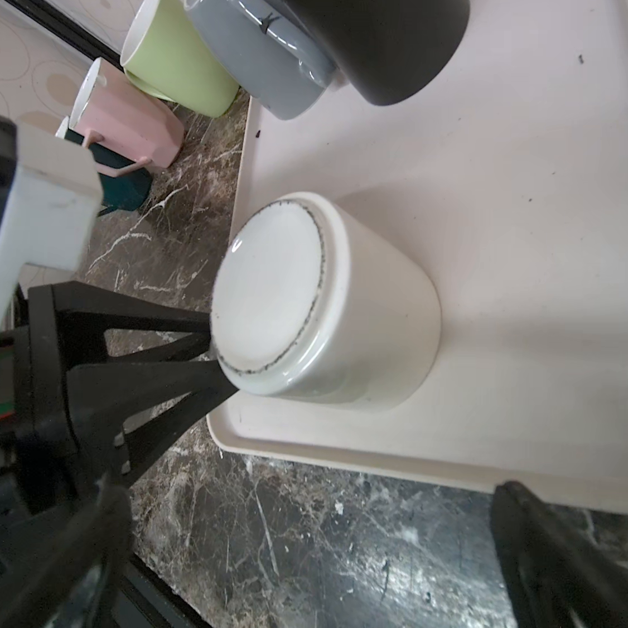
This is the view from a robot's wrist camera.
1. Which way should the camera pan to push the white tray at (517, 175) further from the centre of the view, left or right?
Left.
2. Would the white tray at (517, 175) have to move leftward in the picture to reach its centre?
Yes.
